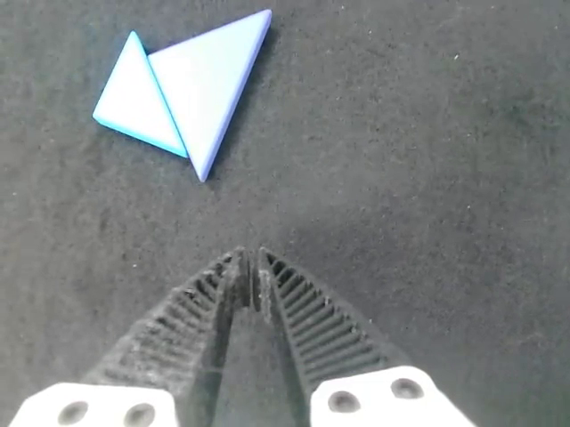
(1) Where along the depth axis is the point at x=69, y=358, counting from the camera, in centimetres? Just the number.
Solution: 14.1
(2) Let me know the depth of the point at x=93, y=213. [centimetres] Just the number.
Solution: 14.7
(3) In terms of depth, which comes first from the camera: the point at x=186, y=374 or the point at x=380, y=80?
Solution: point at x=186, y=374
